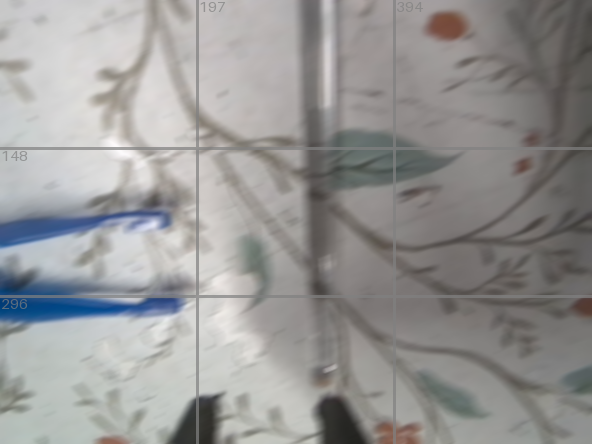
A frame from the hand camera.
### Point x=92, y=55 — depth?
8.4 cm.

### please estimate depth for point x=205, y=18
8.2 cm.

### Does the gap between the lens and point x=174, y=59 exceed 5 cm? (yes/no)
Yes.

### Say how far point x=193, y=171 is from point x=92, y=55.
3.2 cm.

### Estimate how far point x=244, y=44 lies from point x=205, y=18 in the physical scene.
0.9 cm.

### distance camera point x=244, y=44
8.5 cm.

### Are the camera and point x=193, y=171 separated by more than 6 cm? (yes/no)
Yes.

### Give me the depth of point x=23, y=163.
9.4 cm.

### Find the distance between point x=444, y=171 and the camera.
10.0 cm.

